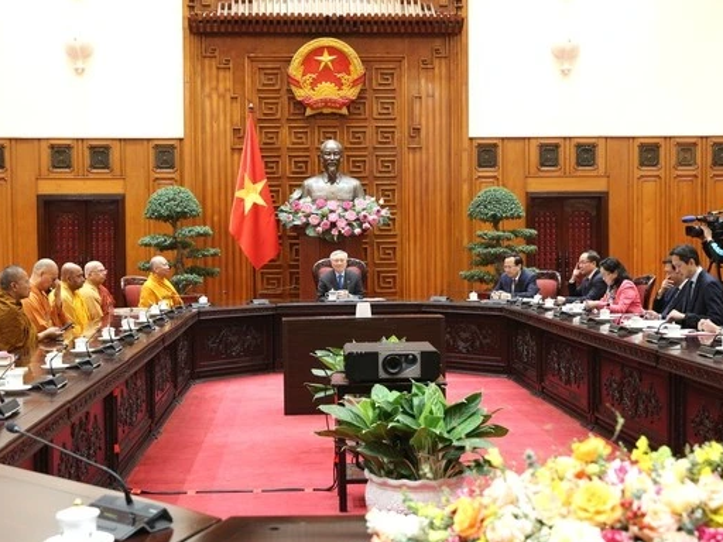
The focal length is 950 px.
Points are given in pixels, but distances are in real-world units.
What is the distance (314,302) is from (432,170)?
3.26 meters

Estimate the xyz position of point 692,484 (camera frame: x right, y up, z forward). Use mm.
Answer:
(452, -292, 1311)

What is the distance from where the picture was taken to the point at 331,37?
11.2m

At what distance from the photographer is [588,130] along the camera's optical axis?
1156 cm

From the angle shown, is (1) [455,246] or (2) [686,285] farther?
(1) [455,246]

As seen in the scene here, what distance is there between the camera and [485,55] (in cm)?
1144

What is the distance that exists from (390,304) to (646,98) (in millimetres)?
4750

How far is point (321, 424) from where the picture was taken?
661 cm

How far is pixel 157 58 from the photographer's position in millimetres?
11113

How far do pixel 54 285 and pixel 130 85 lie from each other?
4.63 m

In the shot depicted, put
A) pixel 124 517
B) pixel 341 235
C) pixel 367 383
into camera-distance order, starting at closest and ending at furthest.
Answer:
pixel 124 517 → pixel 367 383 → pixel 341 235

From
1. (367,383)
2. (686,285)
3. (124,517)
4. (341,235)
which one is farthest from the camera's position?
(341,235)

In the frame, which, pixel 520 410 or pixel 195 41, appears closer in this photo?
pixel 520 410

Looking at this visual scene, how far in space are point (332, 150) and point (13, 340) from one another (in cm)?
565

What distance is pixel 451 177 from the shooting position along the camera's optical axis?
1145 cm

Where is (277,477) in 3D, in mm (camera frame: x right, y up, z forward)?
(-457, -1124, 5141)

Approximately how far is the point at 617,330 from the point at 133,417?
2.97 m

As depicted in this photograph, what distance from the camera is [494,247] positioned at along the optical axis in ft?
34.7

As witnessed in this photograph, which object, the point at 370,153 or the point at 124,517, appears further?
the point at 370,153

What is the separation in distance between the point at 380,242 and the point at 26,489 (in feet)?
30.6

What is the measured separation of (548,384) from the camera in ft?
24.8

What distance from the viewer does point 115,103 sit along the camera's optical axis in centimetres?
1108

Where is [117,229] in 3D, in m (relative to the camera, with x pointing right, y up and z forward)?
(-2.91, 0.50, 11.20)
